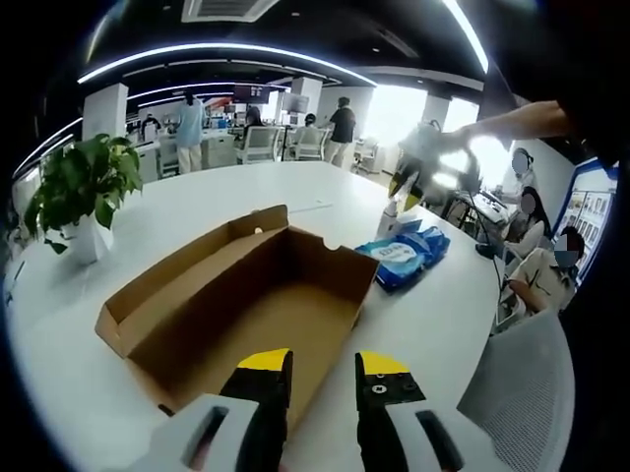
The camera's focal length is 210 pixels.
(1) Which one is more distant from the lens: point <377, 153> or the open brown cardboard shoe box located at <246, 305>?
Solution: point <377, 153>
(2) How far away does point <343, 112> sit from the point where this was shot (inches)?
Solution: 105.9 in
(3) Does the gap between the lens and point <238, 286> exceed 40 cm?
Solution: no
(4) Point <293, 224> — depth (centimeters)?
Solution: 50.9 cm
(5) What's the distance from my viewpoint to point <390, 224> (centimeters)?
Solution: 46.6 cm
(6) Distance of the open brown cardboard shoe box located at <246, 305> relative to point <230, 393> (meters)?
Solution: 0.245 m
